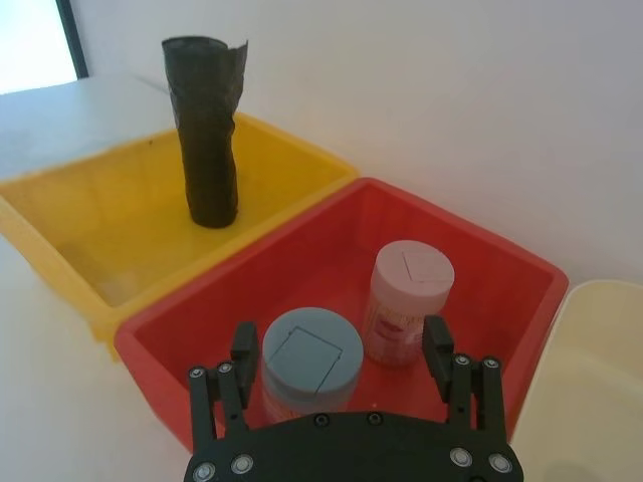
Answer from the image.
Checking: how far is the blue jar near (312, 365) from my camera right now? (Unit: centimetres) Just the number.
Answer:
18.8
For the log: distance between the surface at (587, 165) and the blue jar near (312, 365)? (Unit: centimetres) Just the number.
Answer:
26.9
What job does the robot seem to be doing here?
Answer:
Sorting or picking items from bins
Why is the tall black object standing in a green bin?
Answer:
The bin that the tall black object stands in is actually yellow.
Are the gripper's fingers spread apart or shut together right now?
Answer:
Open, fingers spread apart
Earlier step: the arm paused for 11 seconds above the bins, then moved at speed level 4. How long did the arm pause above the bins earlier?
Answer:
11 seconds
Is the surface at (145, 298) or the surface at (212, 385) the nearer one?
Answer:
surface at (212, 385)
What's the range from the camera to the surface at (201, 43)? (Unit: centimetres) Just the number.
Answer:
29.1
